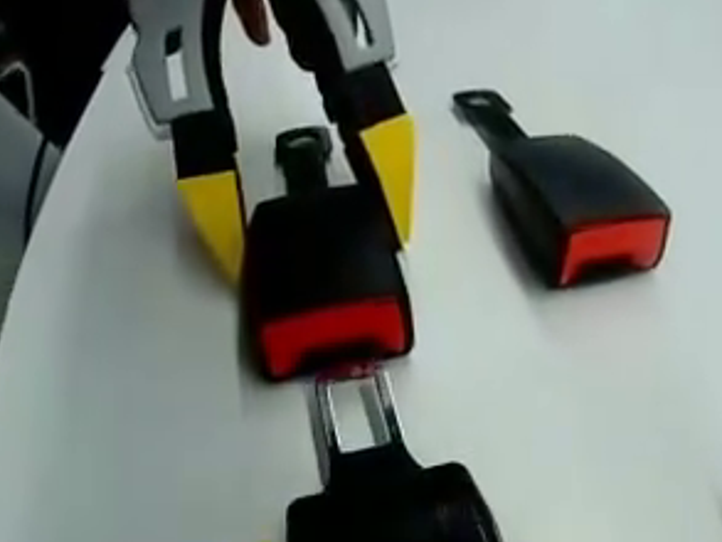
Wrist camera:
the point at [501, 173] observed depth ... 0.192 m.
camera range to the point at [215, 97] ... 0.168 m.
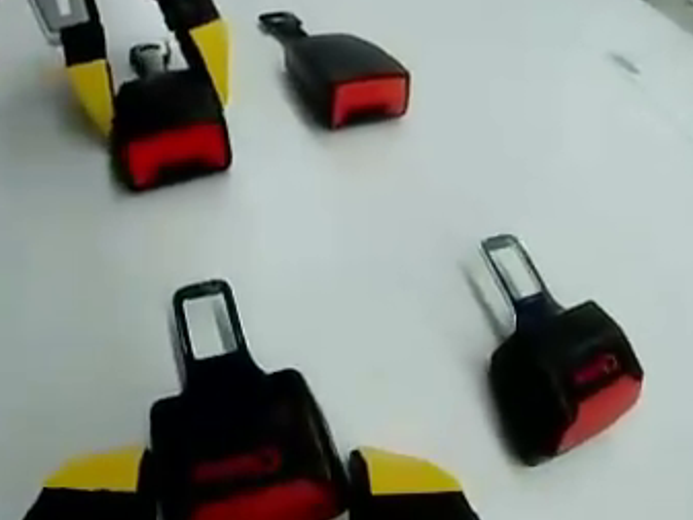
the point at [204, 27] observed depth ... 0.202 m.
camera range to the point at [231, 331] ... 0.150 m.
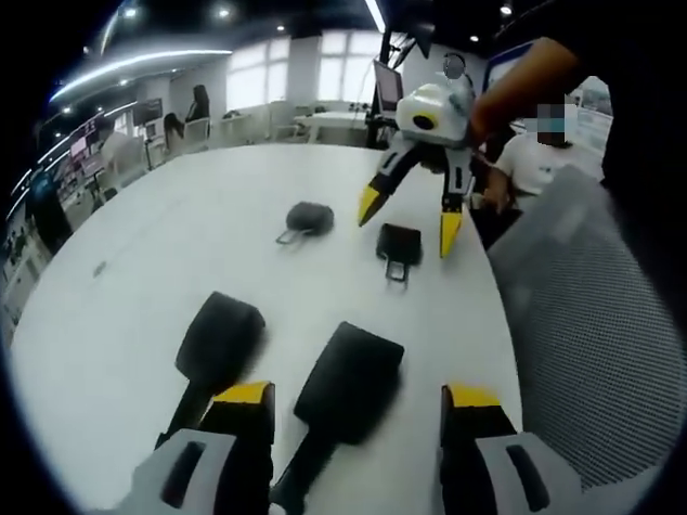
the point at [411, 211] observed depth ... 0.375 m.
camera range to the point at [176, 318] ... 0.187 m.
